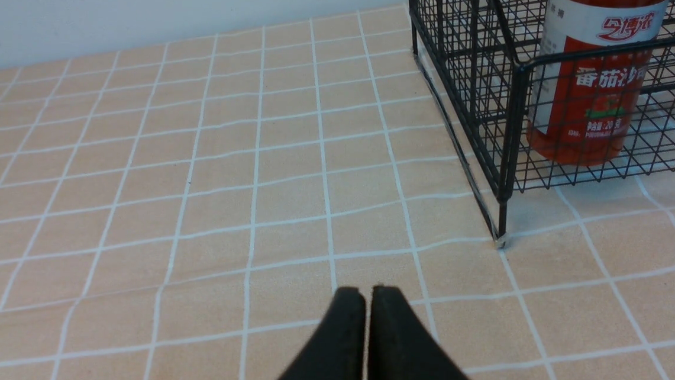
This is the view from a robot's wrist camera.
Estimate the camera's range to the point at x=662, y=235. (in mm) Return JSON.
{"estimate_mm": 289}
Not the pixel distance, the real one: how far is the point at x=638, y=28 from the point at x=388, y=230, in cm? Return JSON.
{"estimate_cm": 16.5}
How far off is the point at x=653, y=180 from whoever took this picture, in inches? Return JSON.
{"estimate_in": 12.7}
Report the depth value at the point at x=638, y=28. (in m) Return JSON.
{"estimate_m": 0.227}
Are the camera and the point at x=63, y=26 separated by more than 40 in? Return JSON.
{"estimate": false}
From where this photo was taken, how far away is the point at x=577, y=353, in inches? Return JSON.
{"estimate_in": 9.7}
